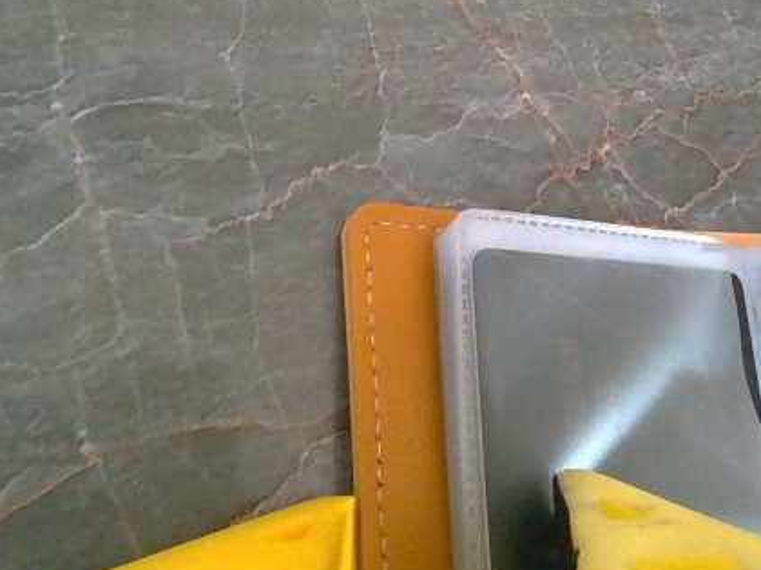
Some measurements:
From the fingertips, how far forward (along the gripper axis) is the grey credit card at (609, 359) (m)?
0.023 meters
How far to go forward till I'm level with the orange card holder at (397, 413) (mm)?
10 millimeters
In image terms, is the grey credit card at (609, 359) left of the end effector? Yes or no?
No
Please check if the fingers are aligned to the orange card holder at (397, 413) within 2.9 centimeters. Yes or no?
Yes
